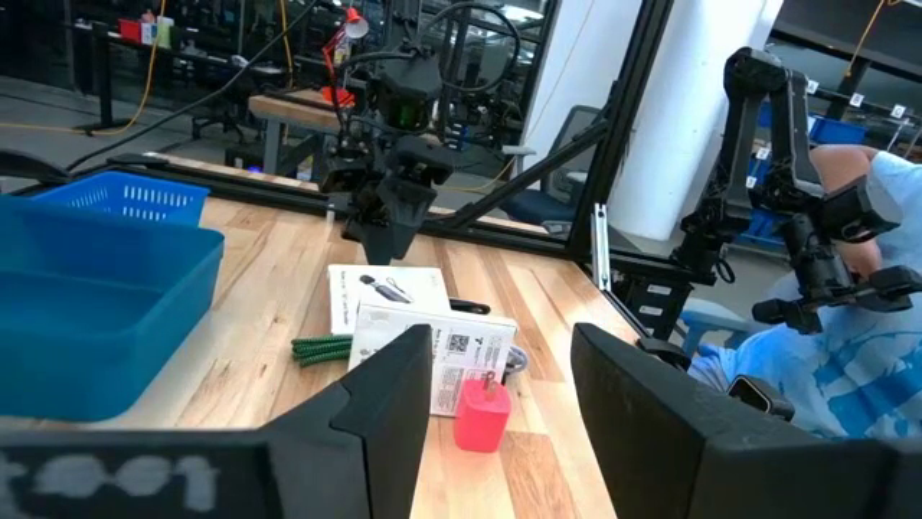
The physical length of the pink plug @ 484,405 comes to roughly 5.4 cm.
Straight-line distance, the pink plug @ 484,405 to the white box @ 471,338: 4.7 cm.
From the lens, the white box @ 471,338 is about 33.1 cm away.
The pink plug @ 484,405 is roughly 3.5 cm across.
